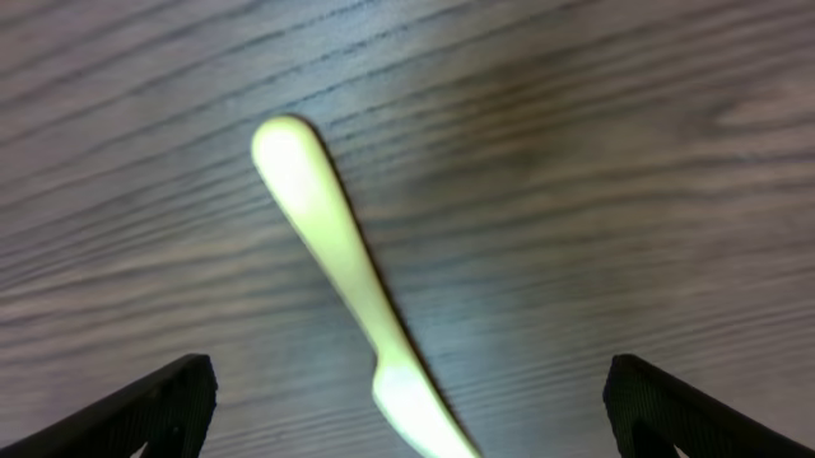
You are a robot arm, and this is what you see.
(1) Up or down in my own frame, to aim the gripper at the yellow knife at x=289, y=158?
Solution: Up.
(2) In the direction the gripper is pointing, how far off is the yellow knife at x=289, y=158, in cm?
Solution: ~6.2 centimetres.
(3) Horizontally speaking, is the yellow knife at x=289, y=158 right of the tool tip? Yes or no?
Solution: No.
